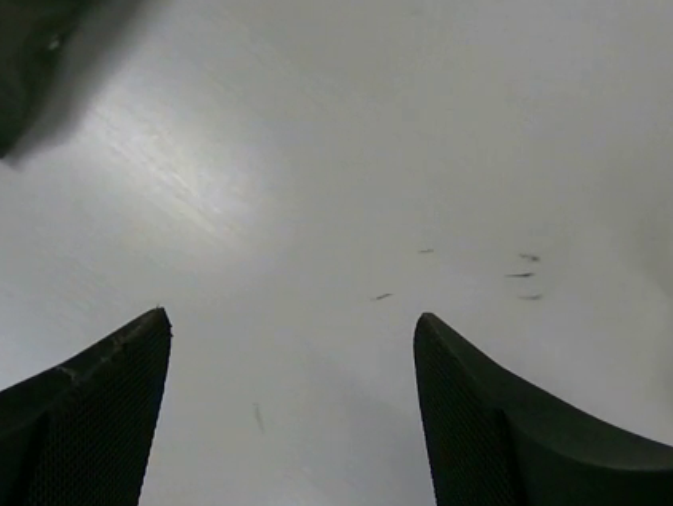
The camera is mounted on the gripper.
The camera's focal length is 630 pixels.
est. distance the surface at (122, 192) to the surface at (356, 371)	16.8 cm
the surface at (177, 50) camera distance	35.8 cm
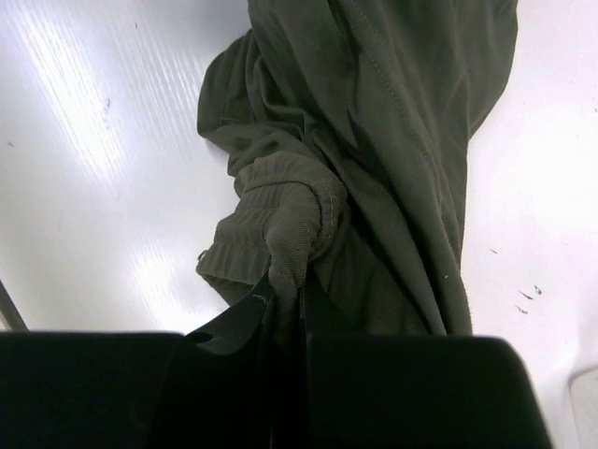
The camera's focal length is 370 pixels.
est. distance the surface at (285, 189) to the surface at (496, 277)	24.6 cm
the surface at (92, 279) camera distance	28.1 cm
